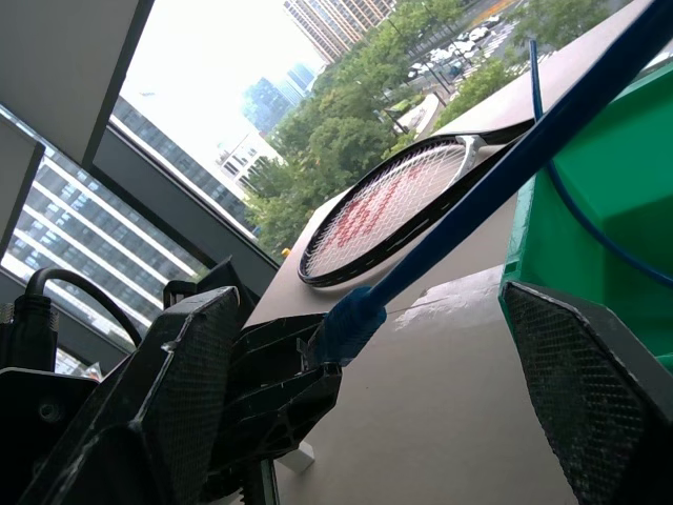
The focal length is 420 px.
The image puts the spot at pixel (644, 388) at a depth of 6 cm.
The camera sees the spot at pixel (210, 431) at a depth of 8 cm.
Of the spot at pixel (525, 167) and the spot at pixel (328, 478), the one sitting further away is the spot at pixel (328, 478).
The 3D distance between the spot at pixel (434, 318) and the spot at pixel (563, 360) comes to 28 cm.
As for the spot at pixel (434, 318) and the spot at pixel (563, 360), the farther away is the spot at pixel (434, 318).
From where the picture was taken, the spot at pixel (591, 114) is about 6 cm away.
